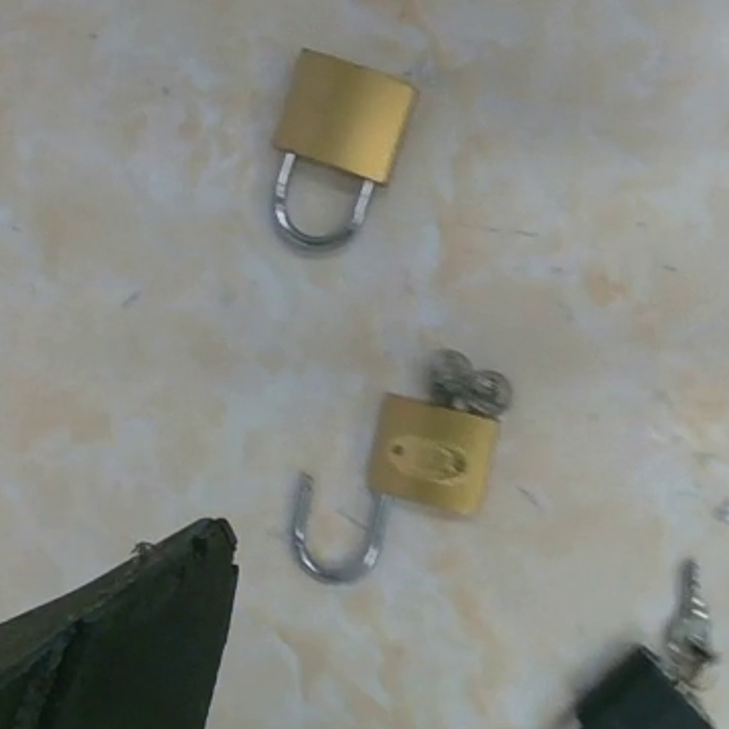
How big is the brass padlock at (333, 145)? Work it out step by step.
Real size: about 5.7 cm
Edges: (300, 245), (360, 66)
Size in pixels = sqrt((360 - 300)^2 + (245 - 66)^2) = 189 px
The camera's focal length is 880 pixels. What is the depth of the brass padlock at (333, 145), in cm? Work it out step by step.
Distance from the camera = focal length * real size / size in pixels = 880 * 5.7 / 189 = 26.5 cm
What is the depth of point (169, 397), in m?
0.286
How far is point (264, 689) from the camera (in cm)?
29.4
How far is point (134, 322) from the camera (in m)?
0.283
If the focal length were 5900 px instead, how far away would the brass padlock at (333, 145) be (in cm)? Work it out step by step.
Distance from the camera = focal length * real size / size in pixels = 5900 * 5.7 / 189 = 177.9 cm
